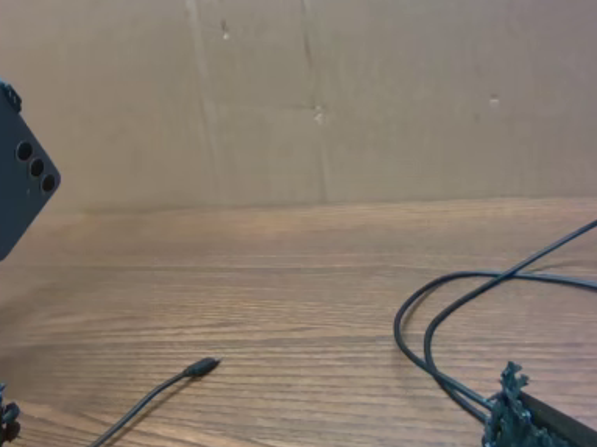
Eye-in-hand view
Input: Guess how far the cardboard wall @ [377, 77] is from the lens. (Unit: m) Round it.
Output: About 0.58 m from the camera.
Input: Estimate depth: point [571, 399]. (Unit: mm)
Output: 327 mm, roughly.
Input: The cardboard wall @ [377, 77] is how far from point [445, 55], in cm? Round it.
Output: Around 7 cm, point to point.
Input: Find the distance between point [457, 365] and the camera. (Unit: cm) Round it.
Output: The depth is 36 cm.
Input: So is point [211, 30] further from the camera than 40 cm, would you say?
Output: yes
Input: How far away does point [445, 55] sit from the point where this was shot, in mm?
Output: Roughly 556 mm.
